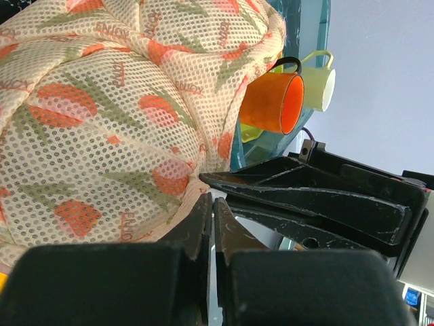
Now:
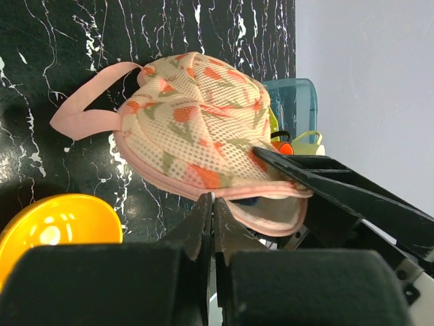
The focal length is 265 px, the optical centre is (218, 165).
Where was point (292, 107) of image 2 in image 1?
[296, 18]
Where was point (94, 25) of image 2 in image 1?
out of view
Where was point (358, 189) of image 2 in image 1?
moved
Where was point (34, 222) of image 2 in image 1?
out of view
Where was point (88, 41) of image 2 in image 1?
out of view
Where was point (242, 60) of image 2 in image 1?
out of view
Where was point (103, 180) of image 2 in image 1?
hidden
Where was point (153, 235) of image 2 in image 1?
hidden
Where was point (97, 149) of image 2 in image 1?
hidden
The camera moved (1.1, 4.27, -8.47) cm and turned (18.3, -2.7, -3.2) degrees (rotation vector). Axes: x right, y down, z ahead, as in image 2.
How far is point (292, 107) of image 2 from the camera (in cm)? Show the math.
In image 1: (296, 18)
Lens distortion: small
Without the rotation = (296, 18) rotated by (-18.3, 2.7, 3.2) degrees = (306, 118)
Parallax in x = 306 − 292 = 14 px
Pixels from centre = 306 − 218 = 88 px
Depth = (focal length × move right − pixels from centre × move ahead) ÷ parallax = (265 × 1.1 − 88 × (-8.47)) ÷ 14 = (291.5 − (-745.36)) ÷ 14 = 1036.86 ÷ 14 = 74.1 cm
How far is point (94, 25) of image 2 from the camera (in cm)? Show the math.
In image 1: out of view, so can't triangulate
Depth by eye ≈ 29.6 cm
